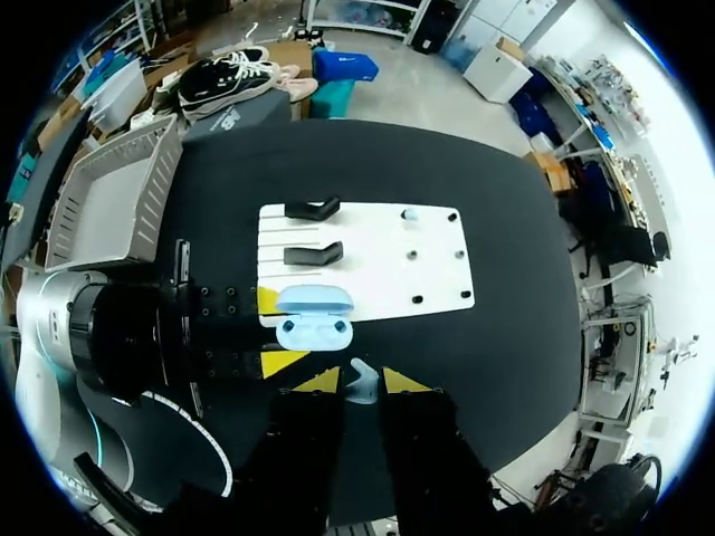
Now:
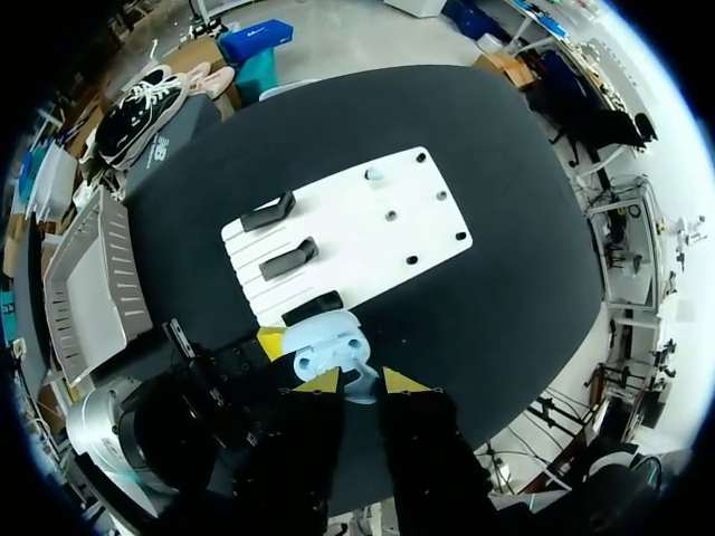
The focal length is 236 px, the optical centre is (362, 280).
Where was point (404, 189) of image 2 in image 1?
[431, 237]
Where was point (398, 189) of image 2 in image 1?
[425, 236]
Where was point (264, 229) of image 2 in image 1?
[300, 221]
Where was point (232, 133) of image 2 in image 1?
[304, 133]
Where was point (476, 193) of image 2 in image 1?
[489, 263]
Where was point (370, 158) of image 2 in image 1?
[410, 202]
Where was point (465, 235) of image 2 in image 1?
[469, 295]
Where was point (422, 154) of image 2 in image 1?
[454, 215]
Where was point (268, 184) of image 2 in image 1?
[318, 188]
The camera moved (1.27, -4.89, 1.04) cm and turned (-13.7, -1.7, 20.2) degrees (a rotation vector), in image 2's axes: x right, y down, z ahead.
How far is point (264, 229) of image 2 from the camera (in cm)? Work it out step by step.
Same point in image 1: (300, 221)
Lens distortion: too large to triangulate
Estimated depth ≈ 26.2 cm
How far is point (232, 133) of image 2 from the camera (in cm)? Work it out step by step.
Same point in image 1: (304, 133)
Lens distortion: too large to triangulate
Estimated depth ≈ 25.9 cm
